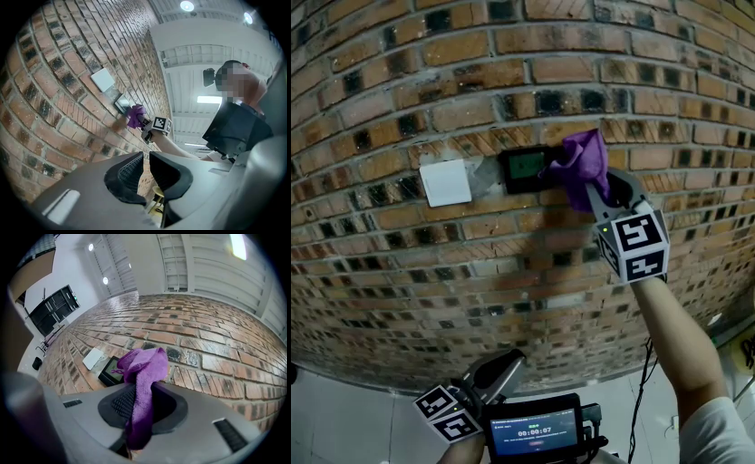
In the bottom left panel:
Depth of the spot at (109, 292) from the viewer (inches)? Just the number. 169.1
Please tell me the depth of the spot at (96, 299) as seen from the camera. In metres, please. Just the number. 4.037
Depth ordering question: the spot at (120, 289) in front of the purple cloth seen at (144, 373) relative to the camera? nope
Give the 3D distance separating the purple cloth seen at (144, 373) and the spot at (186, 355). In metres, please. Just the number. 0.148
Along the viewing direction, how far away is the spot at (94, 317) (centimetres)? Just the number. 84.2
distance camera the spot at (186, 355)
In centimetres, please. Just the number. 17.6
